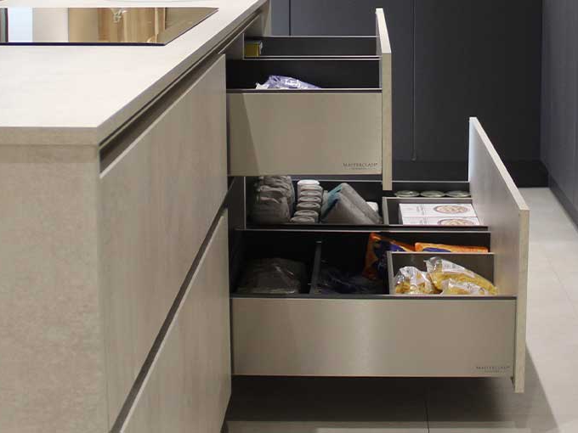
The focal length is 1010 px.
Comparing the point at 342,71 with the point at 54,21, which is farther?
the point at 342,71

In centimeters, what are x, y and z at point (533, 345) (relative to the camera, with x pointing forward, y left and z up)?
(270, -66, -35)

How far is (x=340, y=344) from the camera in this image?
215 centimetres

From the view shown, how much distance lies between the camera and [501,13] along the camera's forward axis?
4.55 metres

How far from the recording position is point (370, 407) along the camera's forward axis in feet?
7.71

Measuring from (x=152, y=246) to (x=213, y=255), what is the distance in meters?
0.57

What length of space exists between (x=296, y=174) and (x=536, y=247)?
173 cm

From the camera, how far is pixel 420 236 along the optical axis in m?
2.57

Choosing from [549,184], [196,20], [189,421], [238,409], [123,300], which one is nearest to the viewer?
[123,300]

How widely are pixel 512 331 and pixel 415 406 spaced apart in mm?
363

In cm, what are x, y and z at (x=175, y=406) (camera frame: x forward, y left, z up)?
(141, 16, -27)

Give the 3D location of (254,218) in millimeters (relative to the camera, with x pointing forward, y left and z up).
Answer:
(2664, 91, -6)

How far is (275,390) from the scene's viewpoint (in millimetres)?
2446

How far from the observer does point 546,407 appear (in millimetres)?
2326

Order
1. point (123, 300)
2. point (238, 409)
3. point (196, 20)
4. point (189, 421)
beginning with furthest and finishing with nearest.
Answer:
point (238, 409) → point (196, 20) → point (189, 421) → point (123, 300)

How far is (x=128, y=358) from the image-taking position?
3.62ft

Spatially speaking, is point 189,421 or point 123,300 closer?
point 123,300

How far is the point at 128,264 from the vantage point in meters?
1.09

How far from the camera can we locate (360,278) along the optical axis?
251cm

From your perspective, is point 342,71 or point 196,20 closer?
point 196,20

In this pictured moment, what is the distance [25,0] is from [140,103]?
1406mm

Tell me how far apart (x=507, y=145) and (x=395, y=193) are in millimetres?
1639

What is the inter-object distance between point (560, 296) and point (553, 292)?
5 cm
